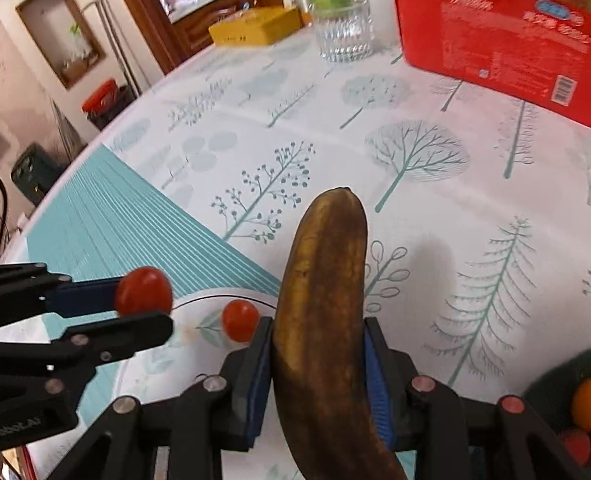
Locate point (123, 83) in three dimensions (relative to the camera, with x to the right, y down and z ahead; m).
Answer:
(-0.904, -0.806, 1.254)

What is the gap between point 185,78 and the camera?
0.497m

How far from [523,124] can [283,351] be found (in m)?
0.330

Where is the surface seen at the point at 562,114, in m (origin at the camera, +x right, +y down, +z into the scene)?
(0.311, -0.152, 0.235)

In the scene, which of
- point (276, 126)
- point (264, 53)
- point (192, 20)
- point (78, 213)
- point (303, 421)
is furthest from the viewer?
point (192, 20)

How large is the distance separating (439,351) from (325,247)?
0.394ft

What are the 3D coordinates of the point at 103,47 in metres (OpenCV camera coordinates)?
(-1.017, -0.991, 1.122)

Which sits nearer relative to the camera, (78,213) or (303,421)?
(303,421)

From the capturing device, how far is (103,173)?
0.399 m

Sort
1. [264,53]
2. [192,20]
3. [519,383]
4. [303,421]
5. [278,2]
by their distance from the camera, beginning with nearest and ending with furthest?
1. [303,421]
2. [519,383]
3. [264,53]
4. [192,20]
5. [278,2]

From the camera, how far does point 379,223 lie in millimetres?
230

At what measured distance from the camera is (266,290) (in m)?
0.227

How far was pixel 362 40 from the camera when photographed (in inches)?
14.09

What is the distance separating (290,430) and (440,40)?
1.261 ft

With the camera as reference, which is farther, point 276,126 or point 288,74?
point 288,74

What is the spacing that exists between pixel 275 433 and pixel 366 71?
1.332 feet

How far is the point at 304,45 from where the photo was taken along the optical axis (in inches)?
17.41

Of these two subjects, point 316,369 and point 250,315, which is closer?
point 316,369

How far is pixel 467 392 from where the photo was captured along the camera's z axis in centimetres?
15.1

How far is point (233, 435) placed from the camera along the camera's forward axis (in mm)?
65

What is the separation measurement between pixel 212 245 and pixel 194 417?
0.208 metres

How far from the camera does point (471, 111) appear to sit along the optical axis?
0.271 metres

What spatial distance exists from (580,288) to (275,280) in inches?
9.43
